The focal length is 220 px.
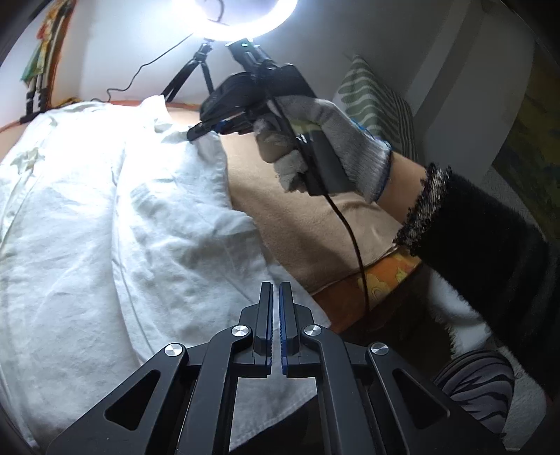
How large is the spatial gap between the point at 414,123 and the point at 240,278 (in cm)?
129.5

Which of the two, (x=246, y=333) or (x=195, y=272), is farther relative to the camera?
(x=195, y=272)

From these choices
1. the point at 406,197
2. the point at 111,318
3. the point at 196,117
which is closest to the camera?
the point at 111,318

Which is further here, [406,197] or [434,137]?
[434,137]

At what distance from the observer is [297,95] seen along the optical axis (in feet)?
0.58

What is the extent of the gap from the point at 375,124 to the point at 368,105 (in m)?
0.08

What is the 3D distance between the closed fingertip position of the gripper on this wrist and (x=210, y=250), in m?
0.06

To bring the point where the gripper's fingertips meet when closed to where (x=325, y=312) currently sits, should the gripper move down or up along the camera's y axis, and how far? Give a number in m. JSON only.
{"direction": "down", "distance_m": 0.039}

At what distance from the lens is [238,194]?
0.26m

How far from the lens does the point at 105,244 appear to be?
0.13 metres

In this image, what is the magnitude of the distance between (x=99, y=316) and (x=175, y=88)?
555 millimetres

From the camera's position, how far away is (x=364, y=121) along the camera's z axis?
0.63m

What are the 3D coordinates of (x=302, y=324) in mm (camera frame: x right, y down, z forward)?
(12, 40, 86)

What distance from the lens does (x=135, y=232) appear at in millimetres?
149

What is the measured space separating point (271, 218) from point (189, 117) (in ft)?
1.15

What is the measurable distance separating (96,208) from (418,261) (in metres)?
0.51

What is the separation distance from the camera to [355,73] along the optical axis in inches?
23.72

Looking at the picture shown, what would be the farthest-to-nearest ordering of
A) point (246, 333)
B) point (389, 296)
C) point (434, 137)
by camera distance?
point (434, 137) > point (389, 296) > point (246, 333)

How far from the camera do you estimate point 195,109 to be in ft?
1.55

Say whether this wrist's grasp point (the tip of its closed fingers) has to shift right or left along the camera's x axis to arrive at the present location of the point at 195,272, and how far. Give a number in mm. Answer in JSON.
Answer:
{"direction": "left", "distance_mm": 56}

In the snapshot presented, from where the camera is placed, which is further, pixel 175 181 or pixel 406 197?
pixel 175 181

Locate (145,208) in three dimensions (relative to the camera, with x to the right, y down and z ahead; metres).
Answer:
(-0.117, -0.021, 0.168)

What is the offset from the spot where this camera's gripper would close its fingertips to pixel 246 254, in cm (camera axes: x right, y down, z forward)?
(-2.3, -1.7, 3.8)

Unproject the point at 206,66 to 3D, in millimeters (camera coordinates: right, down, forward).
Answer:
(-158, -378, 365)

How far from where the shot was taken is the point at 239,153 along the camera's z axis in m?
0.36

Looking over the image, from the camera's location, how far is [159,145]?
250 millimetres

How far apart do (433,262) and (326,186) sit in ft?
0.45
